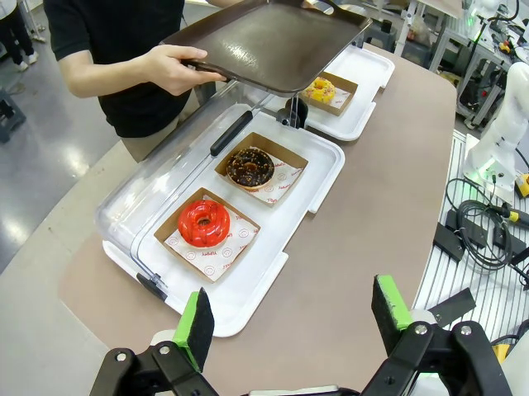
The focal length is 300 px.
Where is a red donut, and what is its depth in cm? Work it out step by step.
Location: (204, 220)
Edge pixels: (178, 223), (229, 223)
Span in the image = 229 − 178 = 51 px
Real span ≈ 9.0 cm
Distance = focal length × real span / span in the image = 300 × 9.0 / 51 = 52.9 cm
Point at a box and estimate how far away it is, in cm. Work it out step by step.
Location: (254, 139)
Edge pixels: (231, 151), (293, 185)
Span in the image = √((293 − 231)² + (185 − 151)²) = 71 px
Real span ≈ 14.3 cm
Distance = focal length × real span / span in the image = 300 × 14.3 / 71 = 60.4 cm
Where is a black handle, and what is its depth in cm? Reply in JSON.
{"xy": [246, 117], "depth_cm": 42.0}
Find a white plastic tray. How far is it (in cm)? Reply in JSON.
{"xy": [237, 293], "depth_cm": 47.7}
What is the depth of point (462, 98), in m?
2.023
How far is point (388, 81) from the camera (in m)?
0.823
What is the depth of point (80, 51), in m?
0.475
